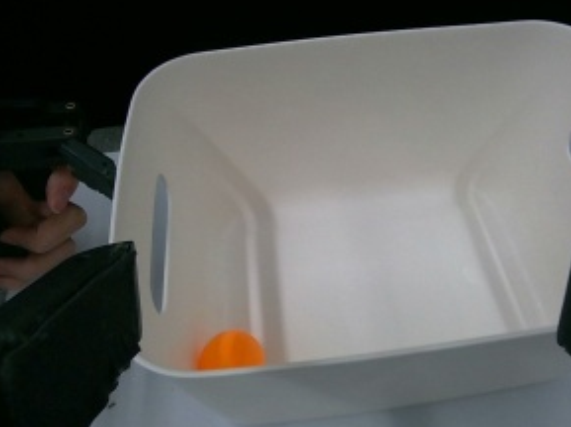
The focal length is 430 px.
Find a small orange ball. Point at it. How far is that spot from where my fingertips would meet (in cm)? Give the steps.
Where the fingertips would meet: at (339, 248), depth ~ 11.2 cm
Small orange ball: at (228, 348), depth ~ 25.4 cm
Forward = object depth - fingertip depth = 25.4 - 11.2 = 14.2 cm
Right of the fingertips ~ -5.4 cm
Down from the fingertips ~ 6.8 cm
Distance = sqrt(forward**2 + right**2 + down**2) = sqrt(14.2**2 + (-5.4)**2 + 6.8**2) = 16.6 cm
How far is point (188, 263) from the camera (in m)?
0.27
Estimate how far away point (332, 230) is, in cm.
35.1
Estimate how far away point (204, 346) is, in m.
0.26
